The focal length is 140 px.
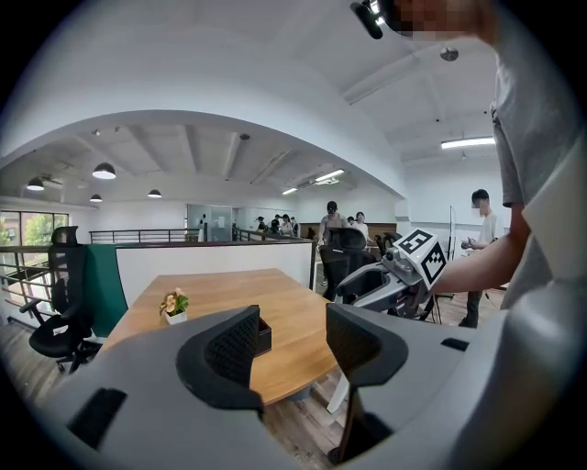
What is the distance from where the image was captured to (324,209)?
5.22m

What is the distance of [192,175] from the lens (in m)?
4.65

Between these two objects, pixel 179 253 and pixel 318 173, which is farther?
pixel 318 173

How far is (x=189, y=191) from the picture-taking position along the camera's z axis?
4678 millimetres

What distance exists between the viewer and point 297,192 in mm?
5927

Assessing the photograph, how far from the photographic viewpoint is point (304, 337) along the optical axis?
438 mm

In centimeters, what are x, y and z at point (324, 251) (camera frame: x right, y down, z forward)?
(28.6, 14.3, 123.9)

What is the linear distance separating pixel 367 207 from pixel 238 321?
4.89 m

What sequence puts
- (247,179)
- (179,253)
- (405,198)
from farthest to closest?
(247,179), (405,198), (179,253)

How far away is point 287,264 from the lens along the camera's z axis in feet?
4.58

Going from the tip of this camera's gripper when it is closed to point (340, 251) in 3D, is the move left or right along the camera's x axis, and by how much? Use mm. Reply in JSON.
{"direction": "right", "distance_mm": 372}

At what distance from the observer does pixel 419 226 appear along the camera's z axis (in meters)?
3.05

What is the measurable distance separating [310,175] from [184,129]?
4102mm

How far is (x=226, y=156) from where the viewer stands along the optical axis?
13.679 ft

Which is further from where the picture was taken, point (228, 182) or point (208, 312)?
point (228, 182)

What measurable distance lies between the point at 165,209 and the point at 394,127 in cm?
770.9

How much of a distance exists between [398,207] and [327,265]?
11.635 feet

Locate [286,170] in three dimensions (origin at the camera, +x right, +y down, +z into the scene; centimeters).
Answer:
(-23.3, -243.7, 487.5)

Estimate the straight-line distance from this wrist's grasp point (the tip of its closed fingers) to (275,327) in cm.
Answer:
49.6

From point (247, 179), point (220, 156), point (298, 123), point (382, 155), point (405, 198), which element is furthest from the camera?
point (247, 179)

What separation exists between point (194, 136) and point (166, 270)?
4096 mm

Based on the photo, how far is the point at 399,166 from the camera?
2.88 meters

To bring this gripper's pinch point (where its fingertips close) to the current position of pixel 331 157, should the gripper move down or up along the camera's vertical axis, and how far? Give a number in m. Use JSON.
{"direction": "up", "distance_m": 1.150}

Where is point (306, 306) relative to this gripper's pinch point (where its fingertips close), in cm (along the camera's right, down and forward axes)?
(6.4, 31.1, 55.4)

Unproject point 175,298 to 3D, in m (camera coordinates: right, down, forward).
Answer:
(-0.423, 0.229, 0.385)

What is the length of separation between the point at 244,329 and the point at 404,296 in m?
0.25

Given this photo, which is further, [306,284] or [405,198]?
[405,198]
